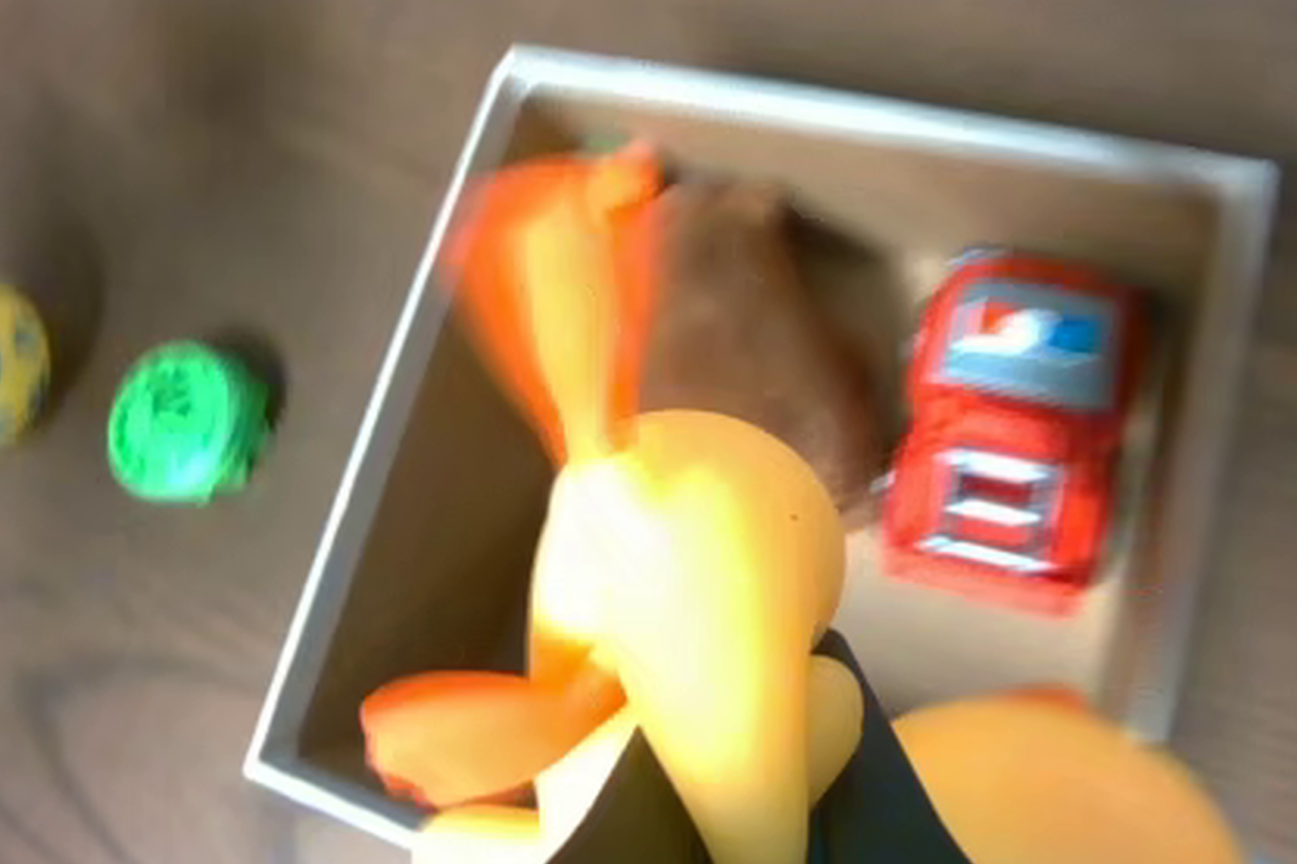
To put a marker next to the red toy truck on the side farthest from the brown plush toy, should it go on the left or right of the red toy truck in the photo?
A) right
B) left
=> A
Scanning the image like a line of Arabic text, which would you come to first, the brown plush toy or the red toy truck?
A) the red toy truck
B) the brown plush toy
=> A
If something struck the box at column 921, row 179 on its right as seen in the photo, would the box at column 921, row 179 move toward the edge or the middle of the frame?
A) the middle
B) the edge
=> A
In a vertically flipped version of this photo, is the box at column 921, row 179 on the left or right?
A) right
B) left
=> A
